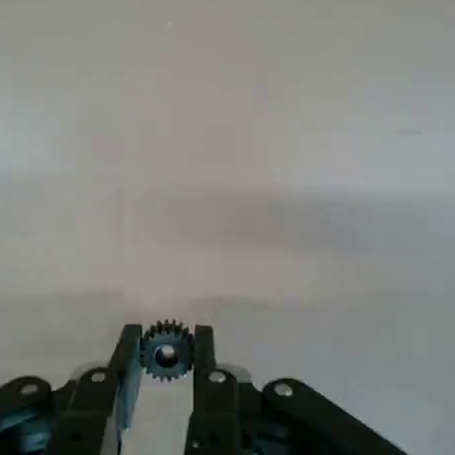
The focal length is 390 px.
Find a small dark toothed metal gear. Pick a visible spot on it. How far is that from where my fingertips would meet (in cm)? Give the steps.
Where the fingertips would meet: at (169, 346), depth ~ 15.6 cm
Small dark toothed metal gear: at (166, 342), depth ~ 14.8 cm
Forward = object depth - fingertip depth = 14.8 - 15.6 = -0.8 cm
Right of the fingertips ~ -0.1 cm
Down from the fingertips ~ -0.4 cm
Distance = sqrt(forward**2 + right**2 + down**2) = sqrt((-0.8)**2 + (-0.1)**2 + (-0.4)**2) = 0.9 cm
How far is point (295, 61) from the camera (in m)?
0.212
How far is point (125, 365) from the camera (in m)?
0.118
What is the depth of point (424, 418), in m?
0.237
